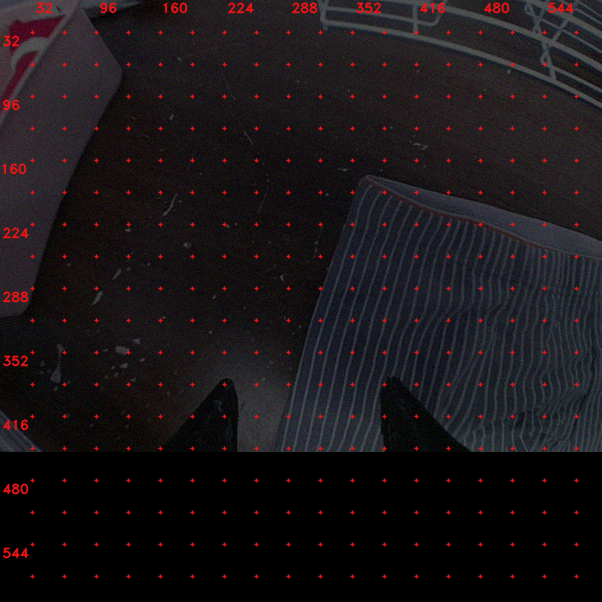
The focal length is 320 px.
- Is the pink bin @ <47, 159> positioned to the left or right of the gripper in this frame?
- left
